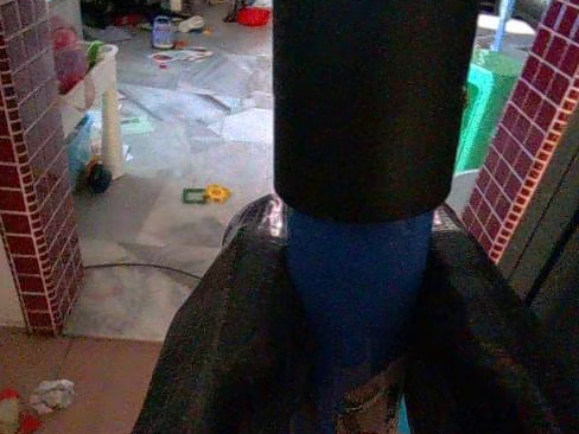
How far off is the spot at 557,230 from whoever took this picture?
The camera is 91.4cm from the spot at 557,230.
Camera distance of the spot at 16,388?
92.0cm.
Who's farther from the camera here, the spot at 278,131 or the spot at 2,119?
Looks like the spot at 2,119.
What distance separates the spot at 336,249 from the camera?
It's about 6.3cm away.
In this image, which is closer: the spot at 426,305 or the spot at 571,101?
That's the spot at 426,305.
